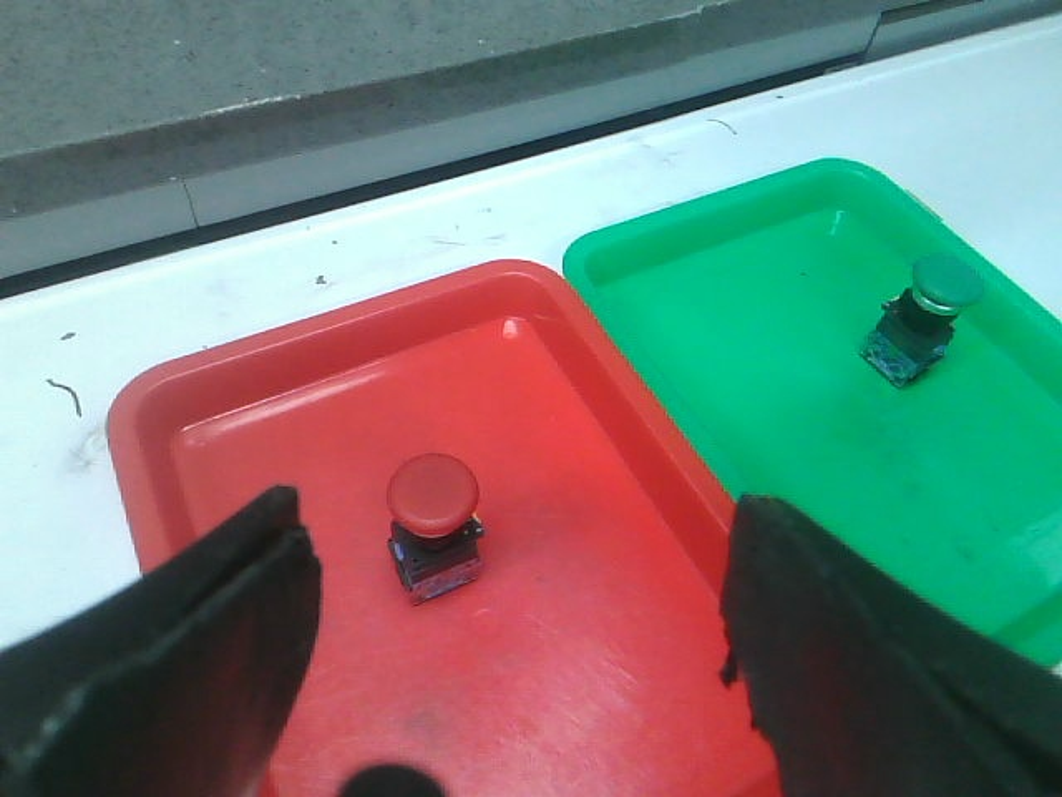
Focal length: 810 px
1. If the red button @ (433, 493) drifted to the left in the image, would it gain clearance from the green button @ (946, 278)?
Yes
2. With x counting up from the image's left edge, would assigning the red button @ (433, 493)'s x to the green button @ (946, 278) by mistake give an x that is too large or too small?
Too small
